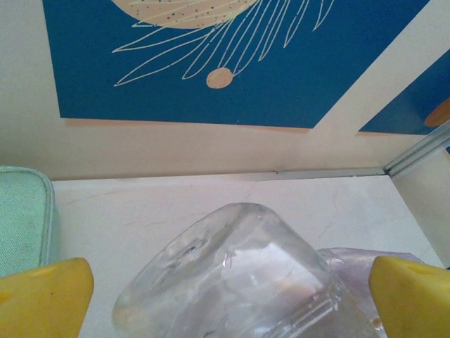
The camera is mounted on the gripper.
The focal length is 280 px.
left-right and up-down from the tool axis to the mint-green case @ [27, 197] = left: 9.2 inches, down: 3.8 inches
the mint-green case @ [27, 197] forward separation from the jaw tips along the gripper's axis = 7.9 inches
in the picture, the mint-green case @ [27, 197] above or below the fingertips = above
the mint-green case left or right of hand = left
